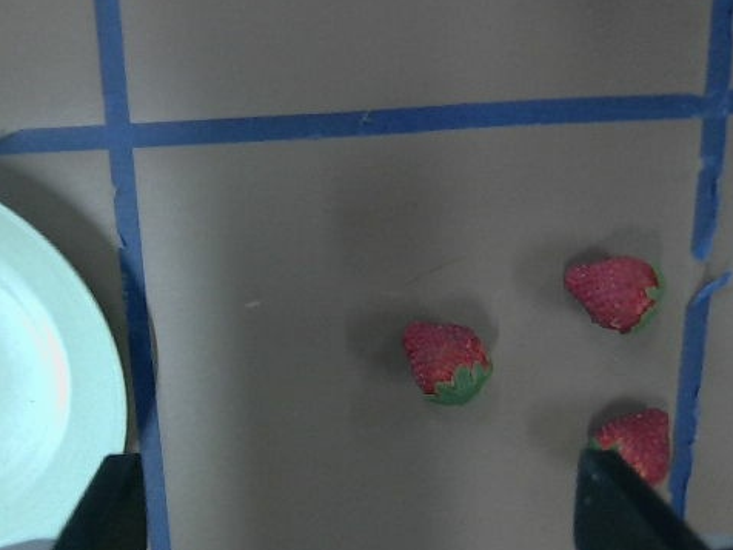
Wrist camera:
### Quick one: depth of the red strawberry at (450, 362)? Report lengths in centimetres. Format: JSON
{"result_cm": 28.4}

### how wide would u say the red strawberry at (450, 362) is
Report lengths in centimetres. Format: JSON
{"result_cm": 3.2}

